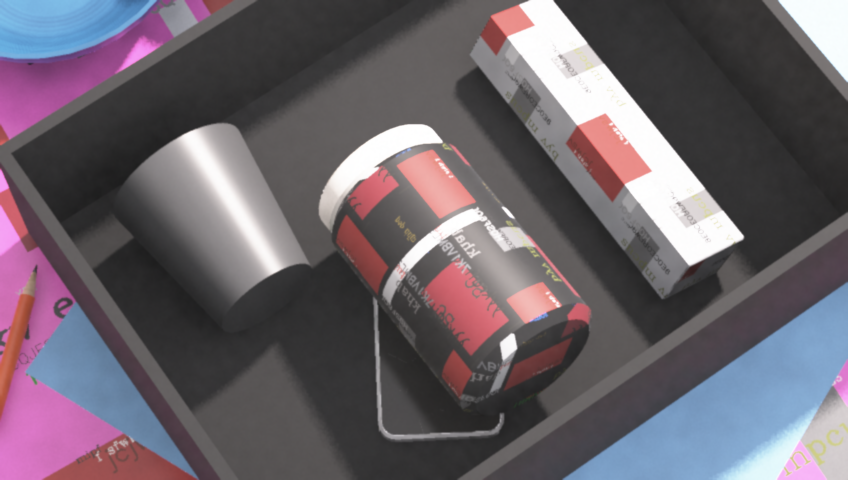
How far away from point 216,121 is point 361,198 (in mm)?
149

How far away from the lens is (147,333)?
1357 millimetres

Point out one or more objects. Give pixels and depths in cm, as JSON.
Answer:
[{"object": "cup", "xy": [215, 226], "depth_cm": 129.6}, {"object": "box", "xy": [605, 146], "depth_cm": 134.4}]

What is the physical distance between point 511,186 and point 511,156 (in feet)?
0.063

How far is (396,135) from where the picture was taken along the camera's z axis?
130.5 cm

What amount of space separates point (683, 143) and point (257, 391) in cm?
29.1

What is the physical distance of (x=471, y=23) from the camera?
142.7cm

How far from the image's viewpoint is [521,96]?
4.514 ft

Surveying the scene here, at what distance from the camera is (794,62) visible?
1312mm

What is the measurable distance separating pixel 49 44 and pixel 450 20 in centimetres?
24.0

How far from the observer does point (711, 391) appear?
4.414ft

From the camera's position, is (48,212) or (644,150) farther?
(644,150)

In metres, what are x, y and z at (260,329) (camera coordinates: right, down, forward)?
(-0.094, 0.051, 1.357)

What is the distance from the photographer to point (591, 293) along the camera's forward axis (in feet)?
4.475

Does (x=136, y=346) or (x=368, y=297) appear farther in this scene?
(x=368, y=297)

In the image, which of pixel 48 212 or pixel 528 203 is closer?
pixel 48 212

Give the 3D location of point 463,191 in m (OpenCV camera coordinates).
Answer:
(0.021, -0.026, 1.286)

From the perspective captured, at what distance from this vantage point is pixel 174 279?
136.9 cm
